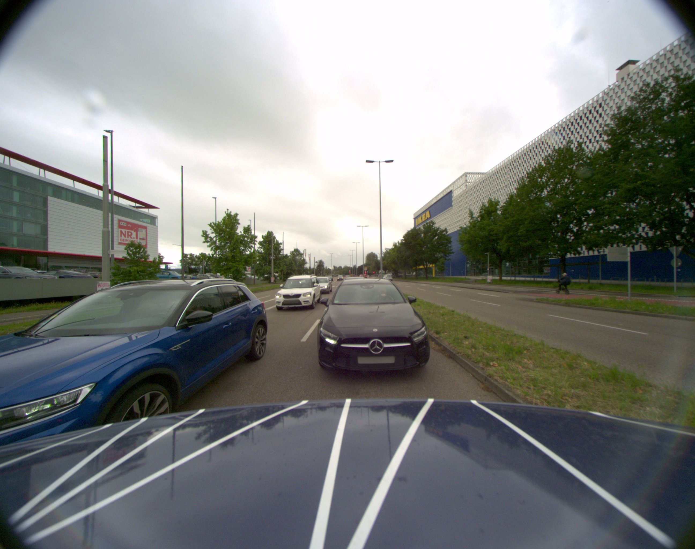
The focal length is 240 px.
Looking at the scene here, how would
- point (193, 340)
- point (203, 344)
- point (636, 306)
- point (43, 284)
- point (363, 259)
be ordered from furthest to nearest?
1. point (363, 259)
2. point (43, 284)
3. point (636, 306)
4. point (203, 344)
5. point (193, 340)

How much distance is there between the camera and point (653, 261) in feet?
101

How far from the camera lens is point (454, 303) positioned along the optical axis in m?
13.8

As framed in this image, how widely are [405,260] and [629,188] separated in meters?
53.2

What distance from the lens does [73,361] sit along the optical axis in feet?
6.94

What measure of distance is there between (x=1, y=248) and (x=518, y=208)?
295 ft

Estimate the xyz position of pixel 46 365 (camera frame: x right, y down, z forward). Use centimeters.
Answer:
(-250, 73, 202)

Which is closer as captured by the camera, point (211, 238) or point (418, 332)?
point (418, 332)

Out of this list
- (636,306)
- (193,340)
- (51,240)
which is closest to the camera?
(193,340)

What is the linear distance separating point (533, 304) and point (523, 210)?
2078 centimetres

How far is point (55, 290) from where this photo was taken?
1652 cm

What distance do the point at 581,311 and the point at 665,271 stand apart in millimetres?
33446

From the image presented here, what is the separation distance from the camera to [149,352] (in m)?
2.32

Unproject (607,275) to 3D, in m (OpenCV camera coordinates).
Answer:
(38.31, -0.30, 36.17)

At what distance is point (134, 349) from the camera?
2404 mm

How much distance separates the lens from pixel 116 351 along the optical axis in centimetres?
229

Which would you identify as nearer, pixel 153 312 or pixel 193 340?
pixel 193 340

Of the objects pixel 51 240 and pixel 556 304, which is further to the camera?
pixel 51 240

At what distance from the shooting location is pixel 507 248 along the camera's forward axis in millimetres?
33676

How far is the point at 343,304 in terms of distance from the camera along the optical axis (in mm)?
5734

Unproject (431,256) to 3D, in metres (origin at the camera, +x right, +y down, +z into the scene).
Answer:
(20.38, -5.00, 60.01)

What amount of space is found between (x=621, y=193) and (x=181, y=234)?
3601 cm

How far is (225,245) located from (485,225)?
38.9 metres
